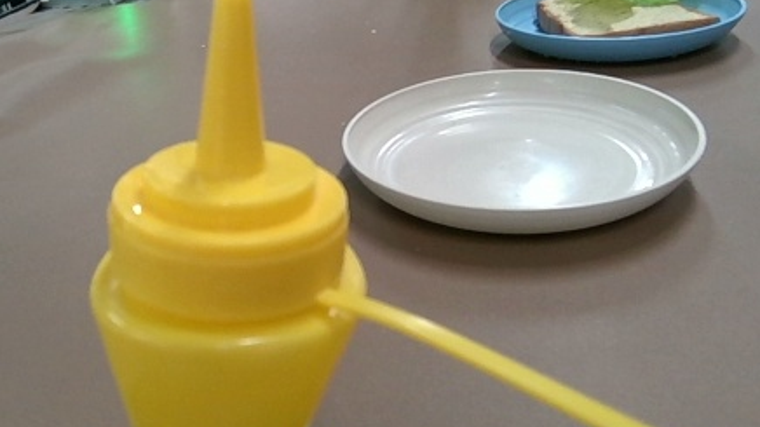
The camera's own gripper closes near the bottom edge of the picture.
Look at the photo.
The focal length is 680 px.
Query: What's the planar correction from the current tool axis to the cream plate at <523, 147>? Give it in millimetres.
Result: right by 161 millimetres, up by 45 millimetres
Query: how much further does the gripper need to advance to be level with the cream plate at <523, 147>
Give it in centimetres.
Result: approximately 25.6 centimetres
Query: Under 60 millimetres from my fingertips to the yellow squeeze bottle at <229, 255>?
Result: no
